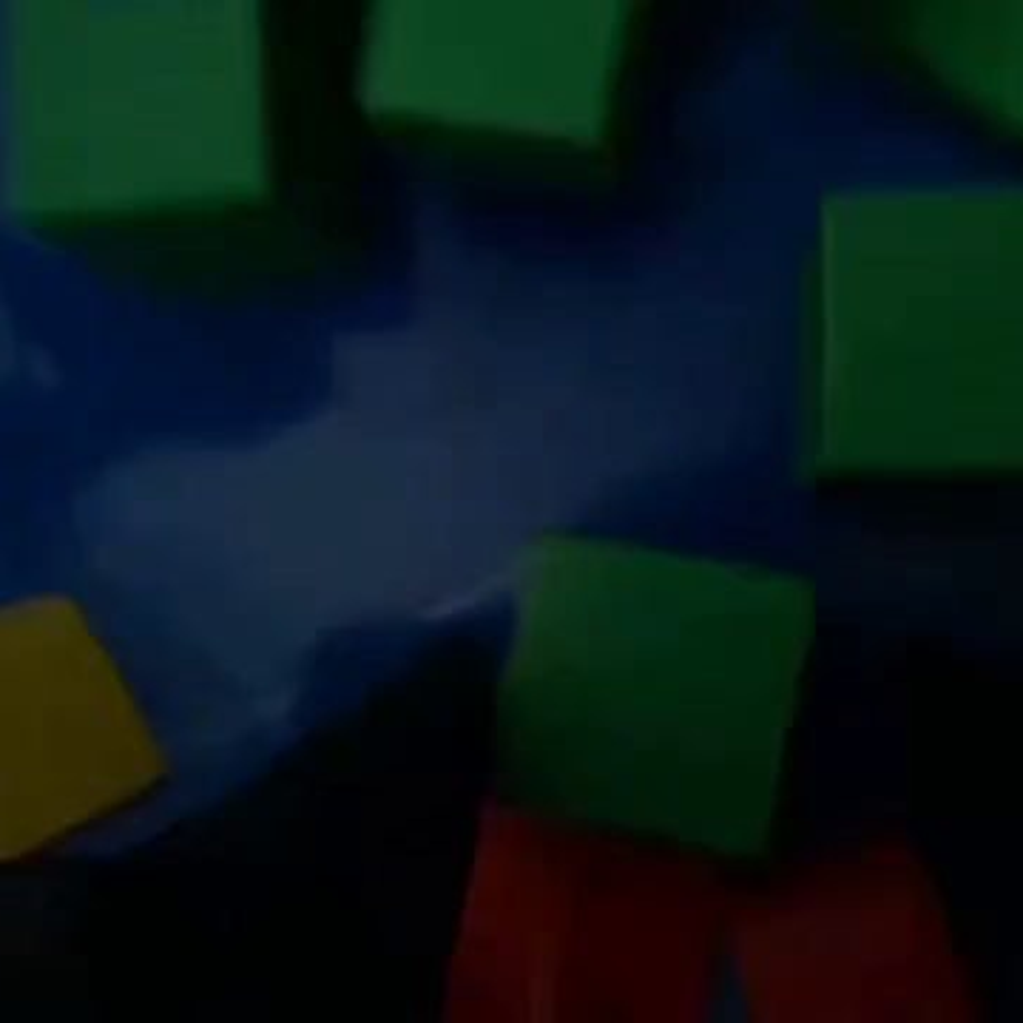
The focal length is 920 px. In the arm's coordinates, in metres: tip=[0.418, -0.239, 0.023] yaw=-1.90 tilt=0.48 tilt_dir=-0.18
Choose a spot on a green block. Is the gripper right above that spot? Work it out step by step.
Green block: pixel (660, 683)
Where the gripper would land: (684, 671)
Offset right in the image: about -0.003 m
Offset up in the image: about -0.001 m
Image right, in the arm's axes = (cos(yaw), sin(yaw)) = (cos(-1.90), sin(-1.90)) = (-0.323, -0.946)
Image up, in the arm's axes = (-sin(yaw), cos(yaw)) = (0.946, -0.323)
Move = offset right * image right + offset up * image up = -0.003 * (-0.323, -0.946) + (-0.001) * (0.946, -0.323) = (0.000, 0.003) m
Target = tip + move = (0.418, -0.239) + (0.000, 0.003) = (0.418, -0.236) m
Distance to move = sqrt(0.000^2 + 0.003^2) = 0.003 m
Lined up (within 0.02 m)? 0.003 < 0.02, so yes
